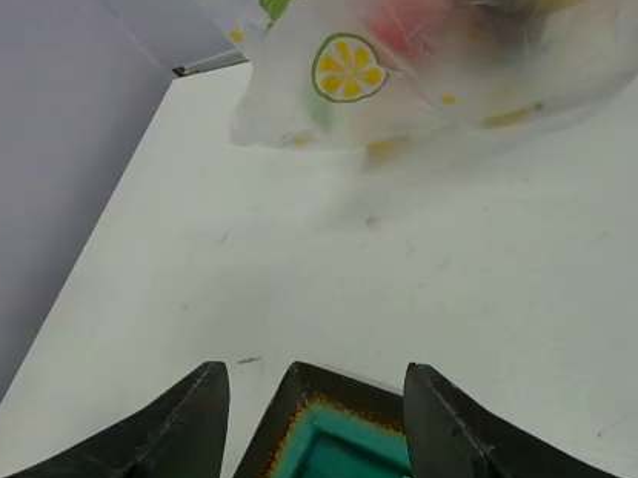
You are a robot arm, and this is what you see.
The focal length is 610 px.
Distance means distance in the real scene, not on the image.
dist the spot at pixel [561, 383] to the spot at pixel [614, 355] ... 4 centimetres
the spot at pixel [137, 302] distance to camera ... 70 centimetres
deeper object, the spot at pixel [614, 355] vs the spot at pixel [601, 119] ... the spot at pixel [601, 119]
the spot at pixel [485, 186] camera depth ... 50 centimetres
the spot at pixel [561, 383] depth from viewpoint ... 38 centimetres
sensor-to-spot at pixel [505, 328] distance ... 42 centimetres
